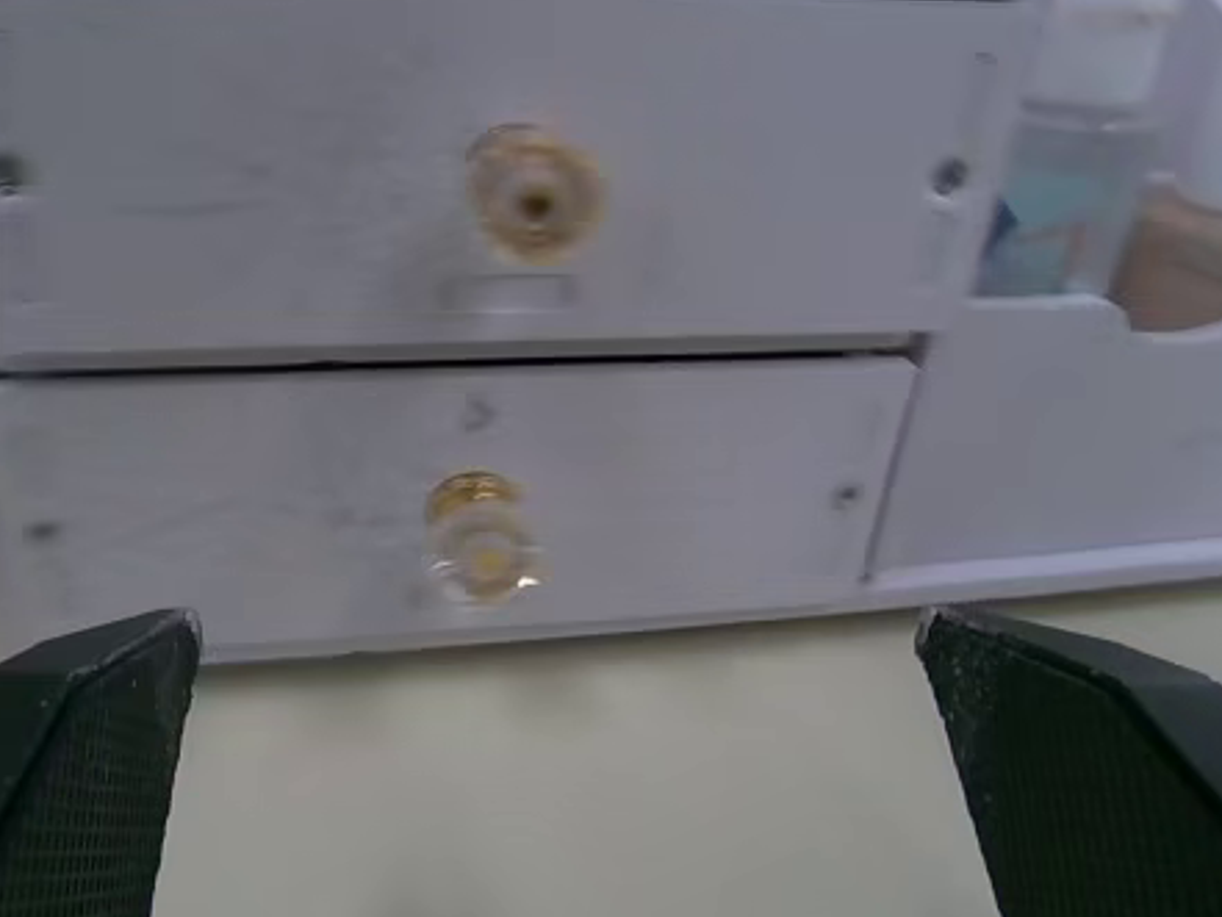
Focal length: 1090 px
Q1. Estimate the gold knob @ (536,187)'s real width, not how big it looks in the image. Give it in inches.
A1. roughly 0.7 inches

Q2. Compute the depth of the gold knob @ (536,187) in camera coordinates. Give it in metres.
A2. 0.150 metres, roughly.

